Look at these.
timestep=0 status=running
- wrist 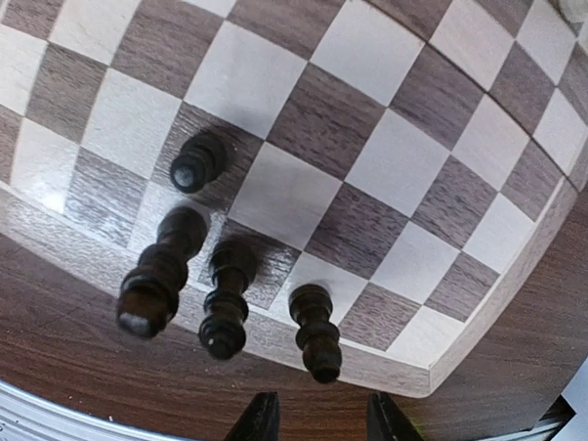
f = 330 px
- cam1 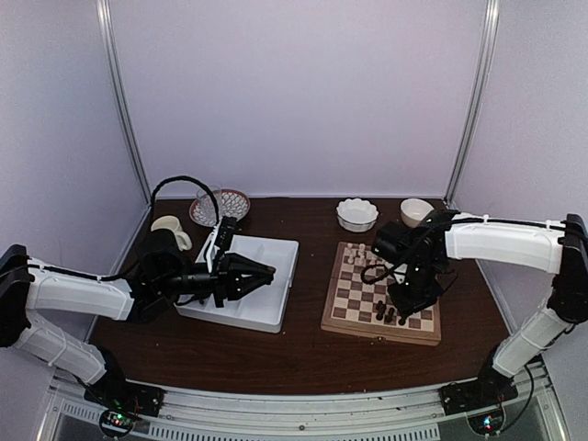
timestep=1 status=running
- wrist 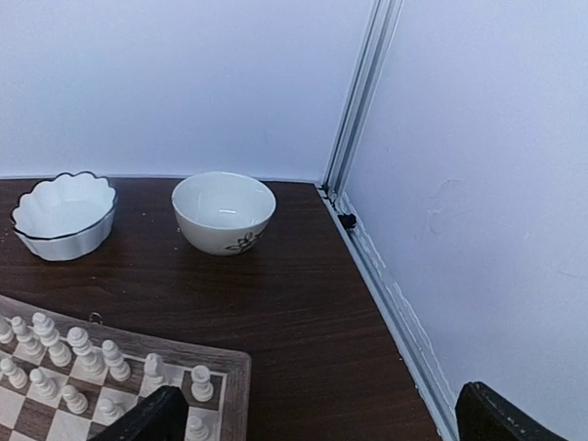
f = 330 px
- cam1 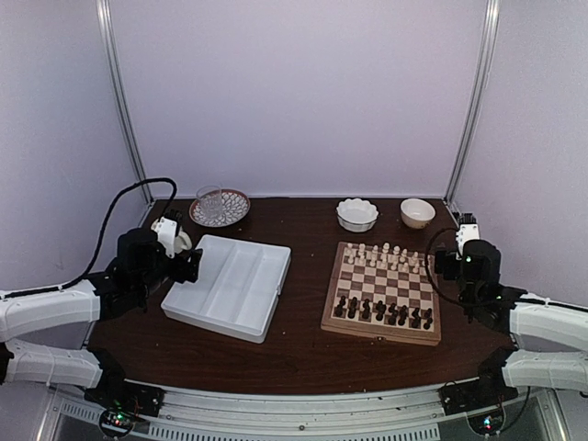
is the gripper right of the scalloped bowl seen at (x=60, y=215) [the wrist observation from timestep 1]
Yes.
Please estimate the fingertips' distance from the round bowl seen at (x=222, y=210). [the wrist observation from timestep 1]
Distance from the claw tips to the round bowl seen at (x=222, y=210) is estimated at 34.3 cm.
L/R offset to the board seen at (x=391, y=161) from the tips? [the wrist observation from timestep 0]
Compared with the fingertips, the board seen at (x=391, y=161) sits off to the side by 2.4 cm right.
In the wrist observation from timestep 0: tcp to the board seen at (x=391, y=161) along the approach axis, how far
Projected onto the approach axis, the distance from the fingertips to the board seen at (x=391, y=161) comes to 5.2 cm.
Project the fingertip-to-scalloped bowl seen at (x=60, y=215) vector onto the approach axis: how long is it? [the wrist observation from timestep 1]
Only counting the approach direction, the scalloped bowl seen at (x=60, y=215) is forward of the fingertip plane by 25.4 cm.
